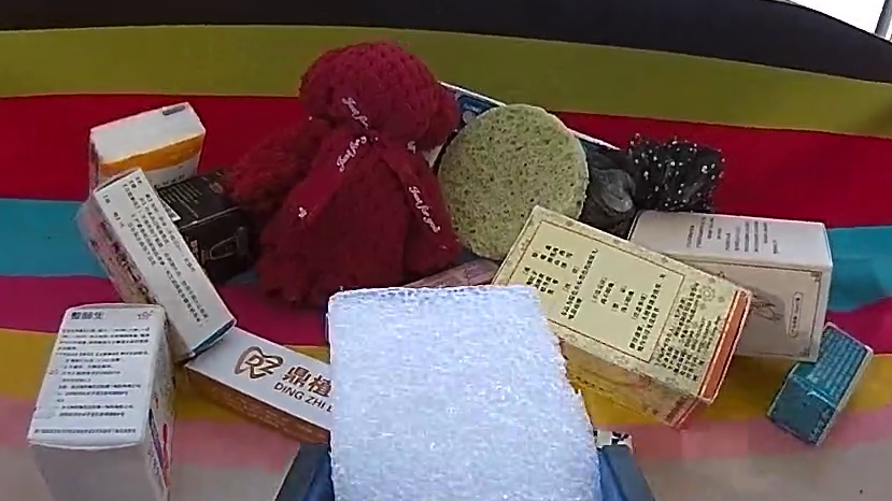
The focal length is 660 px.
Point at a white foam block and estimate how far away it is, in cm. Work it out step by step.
Pixel: (463, 429)
Endpoints: (331, 449), (594, 436)
Span in the image = √((594 - 331)² + (449 - 436)²) = 263 px
Physical span ≈ 4.8 cm
Depth = focal length × physical span / span in the image = 660 × 4.8 / 263 = 12.0 cm
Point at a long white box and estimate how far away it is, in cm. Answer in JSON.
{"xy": [266, 388], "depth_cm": 22.2}
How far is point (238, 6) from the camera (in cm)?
32.3
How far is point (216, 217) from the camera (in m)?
0.266
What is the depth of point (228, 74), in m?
0.337
